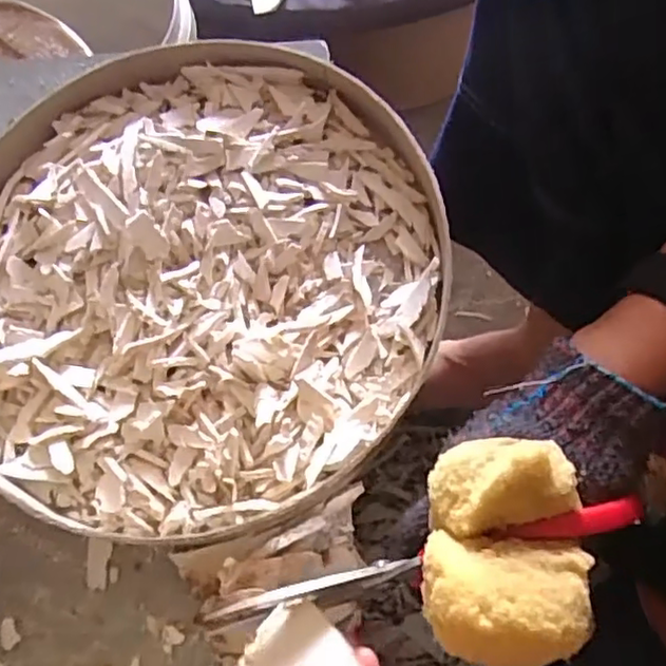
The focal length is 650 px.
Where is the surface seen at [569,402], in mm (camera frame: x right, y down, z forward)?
(102, 28, 289)

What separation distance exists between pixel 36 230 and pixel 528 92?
31.8cm

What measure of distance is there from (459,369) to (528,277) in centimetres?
9.4

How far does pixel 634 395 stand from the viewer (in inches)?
11.07

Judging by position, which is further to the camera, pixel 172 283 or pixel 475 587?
pixel 172 283

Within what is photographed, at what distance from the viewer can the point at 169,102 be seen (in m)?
0.43

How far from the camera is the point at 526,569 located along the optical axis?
25.3 centimetres

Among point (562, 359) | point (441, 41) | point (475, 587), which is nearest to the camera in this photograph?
point (475, 587)

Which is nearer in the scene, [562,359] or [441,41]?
[562,359]

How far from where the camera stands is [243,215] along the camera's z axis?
397 millimetres

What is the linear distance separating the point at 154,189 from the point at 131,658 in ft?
0.84

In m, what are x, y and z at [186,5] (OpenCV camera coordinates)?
(-0.184, -0.409, 0.749)

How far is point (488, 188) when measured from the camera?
44.6 centimetres

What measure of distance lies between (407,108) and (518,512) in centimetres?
87.1

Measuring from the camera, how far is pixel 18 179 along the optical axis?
42.6cm

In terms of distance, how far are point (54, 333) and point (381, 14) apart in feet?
1.93

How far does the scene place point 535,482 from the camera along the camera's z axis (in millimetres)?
259

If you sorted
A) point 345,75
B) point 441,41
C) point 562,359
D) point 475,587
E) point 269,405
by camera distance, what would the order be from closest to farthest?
point 475,587 < point 562,359 < point 269,405 < point 345,75 < point 441,41

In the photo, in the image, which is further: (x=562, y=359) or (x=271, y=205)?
(x=271, y=205)

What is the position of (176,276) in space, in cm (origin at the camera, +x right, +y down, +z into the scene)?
(-9.3, -3.6, 38.3)

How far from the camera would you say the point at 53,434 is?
14.39 inches

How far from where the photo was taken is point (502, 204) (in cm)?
44.6

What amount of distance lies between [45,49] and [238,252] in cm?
25.9
